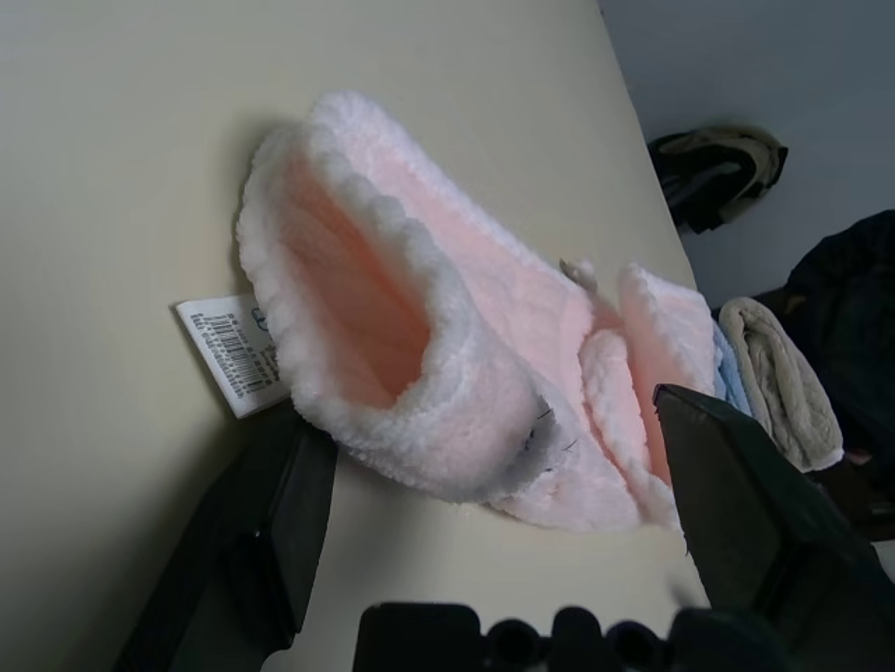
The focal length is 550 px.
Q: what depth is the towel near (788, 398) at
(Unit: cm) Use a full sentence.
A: Along the camera's viewing axis, the towel near (788, 398) is 49.8 cm out.
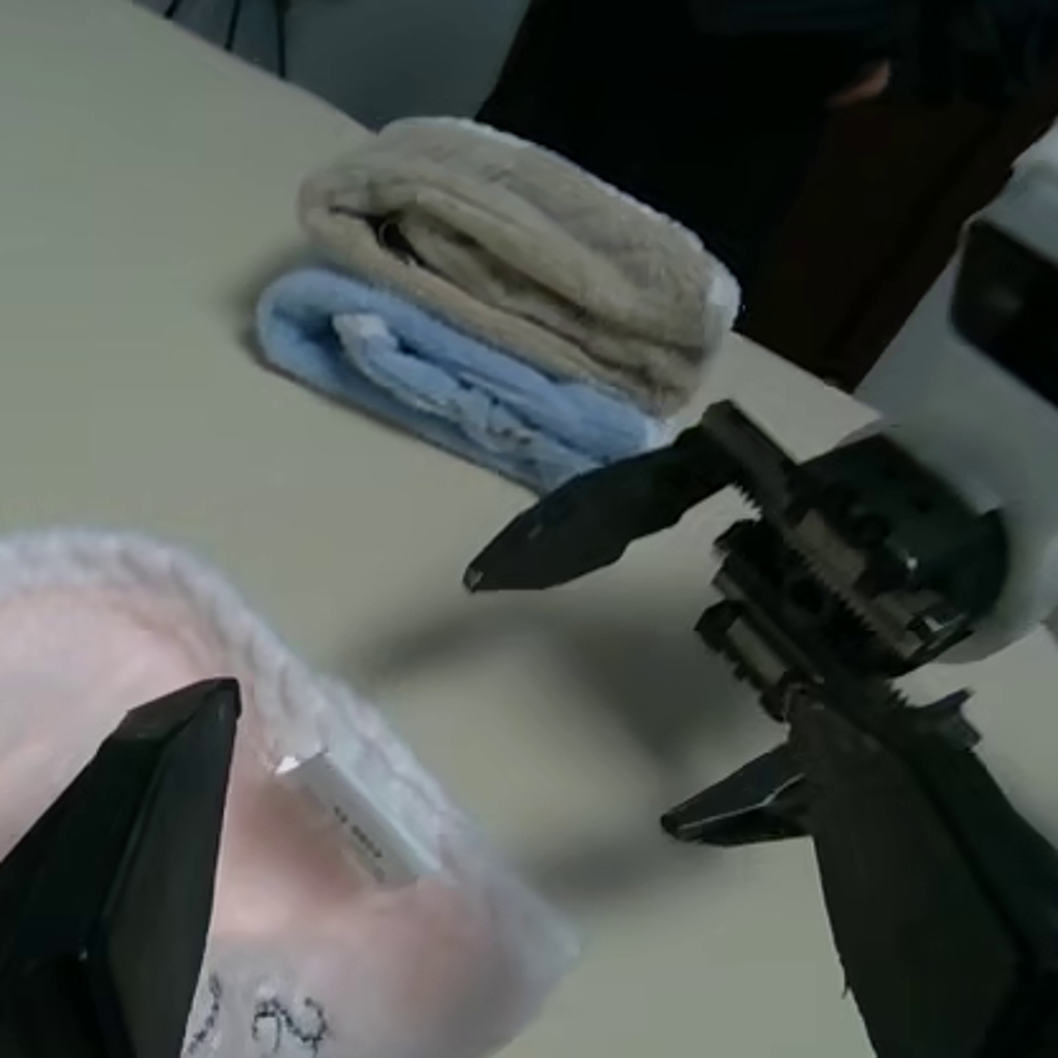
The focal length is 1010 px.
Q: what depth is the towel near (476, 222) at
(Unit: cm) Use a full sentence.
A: Along the camera's viewing axis, the towel near (476, 222) is 36.4 cm out.
